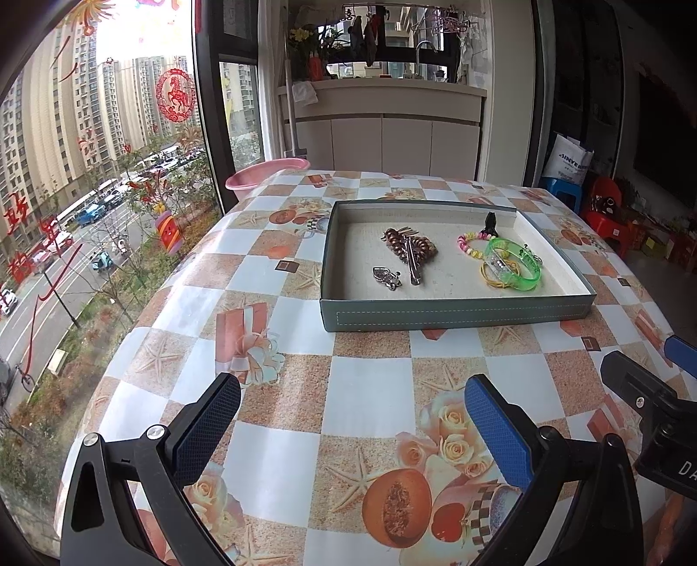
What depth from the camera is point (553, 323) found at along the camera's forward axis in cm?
22.0

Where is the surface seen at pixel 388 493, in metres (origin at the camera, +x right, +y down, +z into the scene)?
(0.022, 0.118, 0.130)

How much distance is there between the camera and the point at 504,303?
20.2cm

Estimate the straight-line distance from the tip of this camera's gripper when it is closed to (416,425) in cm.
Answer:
7.5

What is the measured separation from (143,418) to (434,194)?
54.0 cm

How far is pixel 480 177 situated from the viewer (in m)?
1.346

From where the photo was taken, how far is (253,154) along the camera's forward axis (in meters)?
1.380

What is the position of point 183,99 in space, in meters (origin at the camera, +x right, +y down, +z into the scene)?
(-0.685, -0.807, 0.704)

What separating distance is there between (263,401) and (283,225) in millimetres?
267

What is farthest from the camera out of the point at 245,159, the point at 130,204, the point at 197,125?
the point at 245,159

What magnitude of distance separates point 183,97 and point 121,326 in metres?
0.913

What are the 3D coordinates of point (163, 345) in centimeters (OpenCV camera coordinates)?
(-17.7, 4.5, 20.5)

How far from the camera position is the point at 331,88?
44.76 inches

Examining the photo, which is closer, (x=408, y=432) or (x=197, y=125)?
(x=408, y=432)

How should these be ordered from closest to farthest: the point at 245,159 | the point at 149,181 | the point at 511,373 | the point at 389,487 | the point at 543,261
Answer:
the point at 389,487
the point at 511,373
the point at 543,261
the point at 149,181
the point at 245,159

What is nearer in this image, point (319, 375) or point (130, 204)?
point (319, 375)

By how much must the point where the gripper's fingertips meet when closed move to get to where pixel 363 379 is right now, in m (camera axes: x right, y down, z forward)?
(0.009, 0.026, 0.063)

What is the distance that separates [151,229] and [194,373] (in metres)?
0.850

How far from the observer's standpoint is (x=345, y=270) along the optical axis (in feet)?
0.953

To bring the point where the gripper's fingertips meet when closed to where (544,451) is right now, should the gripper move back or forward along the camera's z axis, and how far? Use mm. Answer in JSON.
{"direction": "back", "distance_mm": 80}

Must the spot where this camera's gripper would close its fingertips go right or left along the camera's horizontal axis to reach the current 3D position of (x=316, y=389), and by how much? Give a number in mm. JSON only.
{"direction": "left", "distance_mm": 25}

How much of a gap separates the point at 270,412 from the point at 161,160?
101.7 centimetres

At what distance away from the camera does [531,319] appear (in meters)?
0.217

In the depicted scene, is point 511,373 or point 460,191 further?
point 460,191

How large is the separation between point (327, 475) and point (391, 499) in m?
0.042

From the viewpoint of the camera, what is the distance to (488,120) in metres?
1.089

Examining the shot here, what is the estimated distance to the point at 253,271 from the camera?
0.289m
